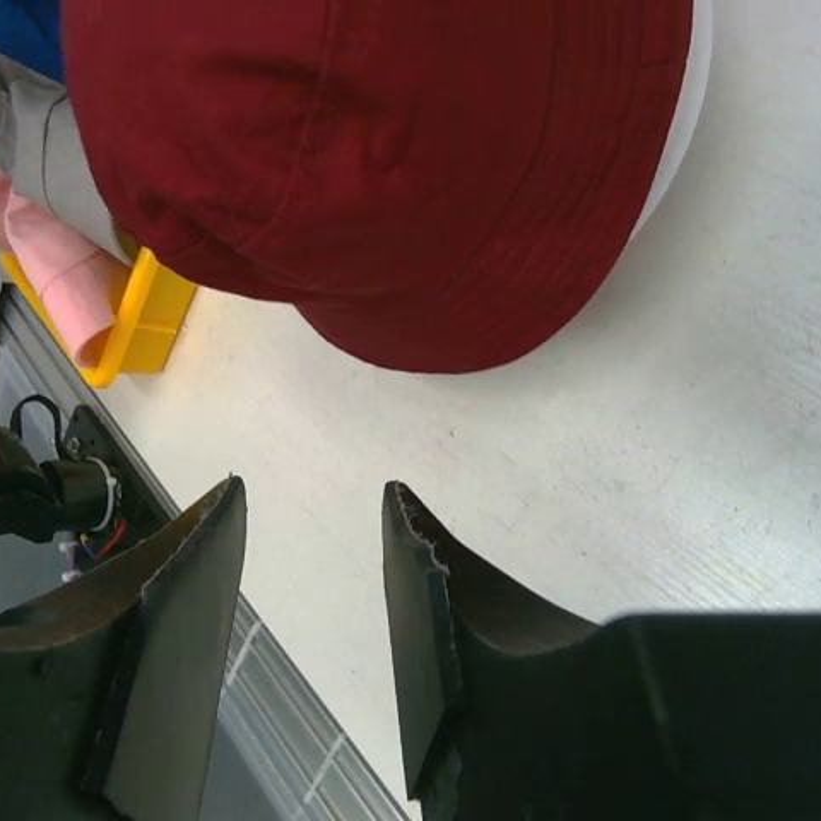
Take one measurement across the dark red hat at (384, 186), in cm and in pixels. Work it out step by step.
Physical size ≈ 18.9 cm
Edge pixels: (98, 186), (650, 186)
Size in the image = 650 - 98 = 552 px
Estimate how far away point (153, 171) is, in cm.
19.8
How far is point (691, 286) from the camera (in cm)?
30.1
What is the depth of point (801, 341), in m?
0.273
